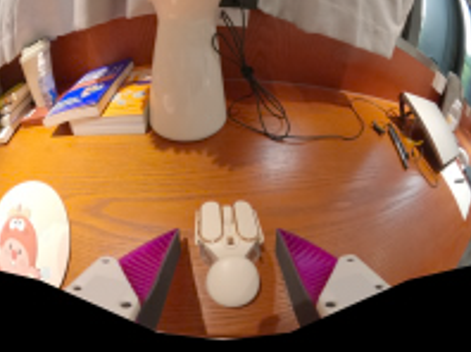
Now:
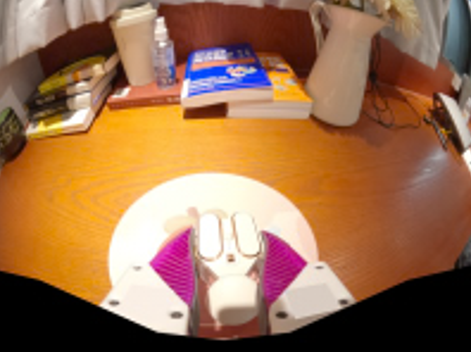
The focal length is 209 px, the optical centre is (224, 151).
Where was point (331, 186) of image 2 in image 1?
[114, 211]
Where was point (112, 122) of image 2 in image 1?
[19, 137]
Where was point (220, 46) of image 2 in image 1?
[105, 65]
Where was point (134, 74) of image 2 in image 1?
[36, 99]
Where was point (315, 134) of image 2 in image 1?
[139, 151]
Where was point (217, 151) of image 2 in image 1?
[51, 164]
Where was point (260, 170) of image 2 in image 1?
[65, 184]
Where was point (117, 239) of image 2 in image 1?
out of view
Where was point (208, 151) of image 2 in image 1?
[47, 164]
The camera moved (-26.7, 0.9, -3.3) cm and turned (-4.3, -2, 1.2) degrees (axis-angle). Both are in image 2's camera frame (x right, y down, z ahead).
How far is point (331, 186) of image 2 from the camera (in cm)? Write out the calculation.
In image 1: (114, 211)
Lens distortion: too large to triangulate
Depth by eye ≈ 25.6 cm
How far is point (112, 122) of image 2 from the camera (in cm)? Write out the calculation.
In image 1: (19, 137)
Lens distortion: too large to triangulate
Depth by eye ≈ 34.3 cm
